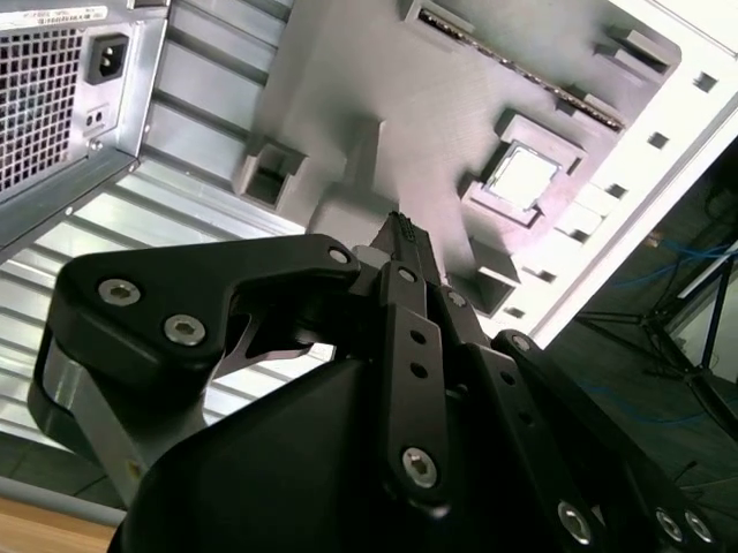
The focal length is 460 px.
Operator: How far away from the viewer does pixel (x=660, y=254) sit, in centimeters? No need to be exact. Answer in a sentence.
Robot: The estimated depth of pixel (x=660, y=254) from the camera is 129 centimeters.
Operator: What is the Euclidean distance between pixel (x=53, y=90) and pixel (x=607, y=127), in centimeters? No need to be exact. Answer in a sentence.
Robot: As the crow flies, pixel (x=53, y=90) to pixel (x=607, y=127) is 29 centimeters.
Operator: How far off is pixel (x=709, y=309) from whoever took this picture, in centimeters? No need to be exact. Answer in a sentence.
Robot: In this image, the depth of pixel (x=709, y=309) is roughly 120 centimeters.
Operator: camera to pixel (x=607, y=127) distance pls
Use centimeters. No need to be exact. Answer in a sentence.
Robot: In this image, the depth of pixel (x=607, y=127) is roughly 27 centimeters.
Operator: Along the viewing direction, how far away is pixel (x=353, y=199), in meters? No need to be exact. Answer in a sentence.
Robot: From where the picture was taken, pixel (x=353, y=199) is about 0.18 meters away.
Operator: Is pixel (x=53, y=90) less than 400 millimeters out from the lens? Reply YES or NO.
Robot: YES
